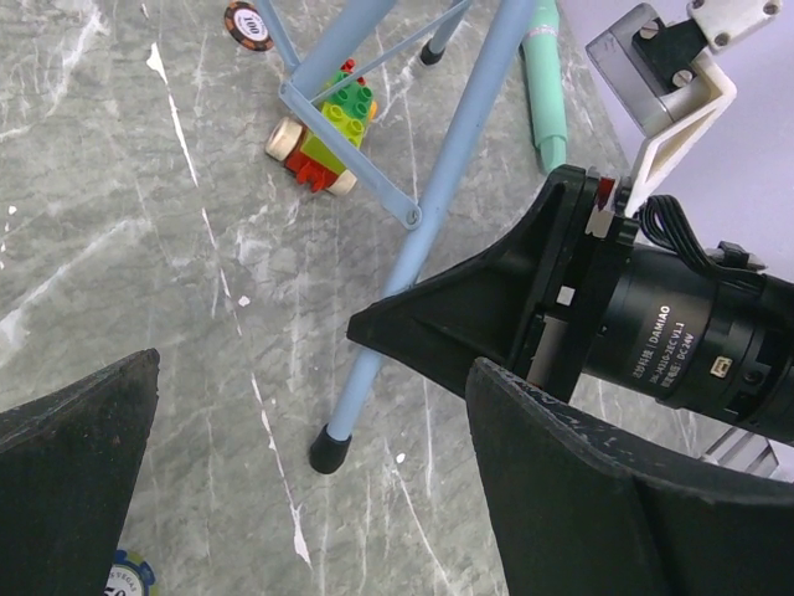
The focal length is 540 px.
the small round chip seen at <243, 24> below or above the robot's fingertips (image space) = above
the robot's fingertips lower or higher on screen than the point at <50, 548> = higher
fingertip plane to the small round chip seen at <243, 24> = 31.4 centimeters
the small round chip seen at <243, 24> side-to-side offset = 6.1 centimeters to the left
